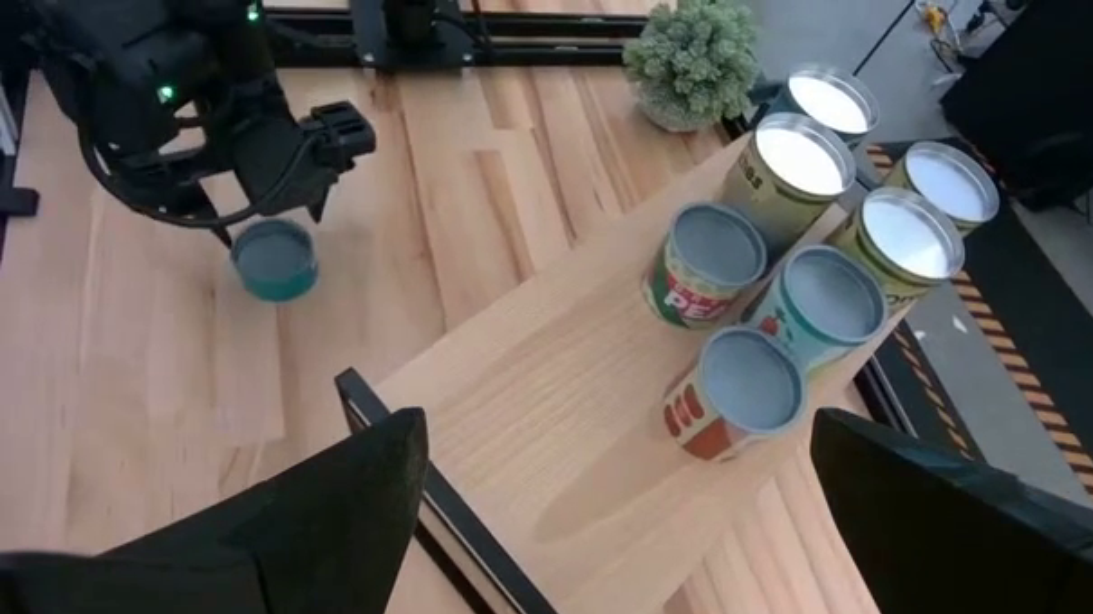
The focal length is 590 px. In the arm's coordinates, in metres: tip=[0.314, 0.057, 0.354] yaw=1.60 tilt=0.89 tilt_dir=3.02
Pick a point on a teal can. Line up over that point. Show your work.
Teal can: pixel (821, 306)
Spot straight below the gripper: (518, 569)
Gap right in the picture ≈ 0.160 m
Gap up in the picture ≈ 0.139 m
Picture right, in the arm's axes = (cos(yaw), sin(yaw)) = (cos(1.60), sin(1.60)) = (-0.029, 1.000)
Picture up, in the arm's axes = (-sin(yaw), cos(yaw)) = (-1.000, -0.029)
Move = gap right × picture right + gap up × picture up = 0.160 × (-0.029, 1.000) + 0.139 × (-1.000, -0.029) = (-0.144, 0.156) m
Goal = tip + move = (0.314, 0.057) + (-0.144, 0.156) = (0.170, 0.213) m
Distance to move = √((-0.144)² + 0.156²) = 0.212 m
Lined up already (within 0.02 m)? 0.212 ≥ 0.02, so no
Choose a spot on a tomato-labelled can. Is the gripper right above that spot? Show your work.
Tomato-labelled can: pixel (709, 264)
Spot straight below the gripper: (518, 569)
Gap right in the picture ≈ 0.107 m
Gap up in the picture ≈ 0.178 m
Picture right, in the arm's axes = (cos(yaw), sin(yaw)) = (cos(1.60), sin(1.60)) = (-0.029, 1.000)
Picture up, in the arm's axes = (-sin(yaw), cos(yaw)) = (-1.000, -0.029)
Move = gap right × picture right + gap up × picture up = 0.107 × (-0.029, 1.000) + 0.178 × (-1.000, -0.029) = (-0.181, 0.102) m
Goal = tip + move = (0.314, 0.057) + (-0.181, 0.102) = (0.133, 0.159) m
Distance to move = √((-0.181)² + 0.102²) = 0.208 m
Lined up (within 0.02 m)? 0.208 ≥ 0.02, so no
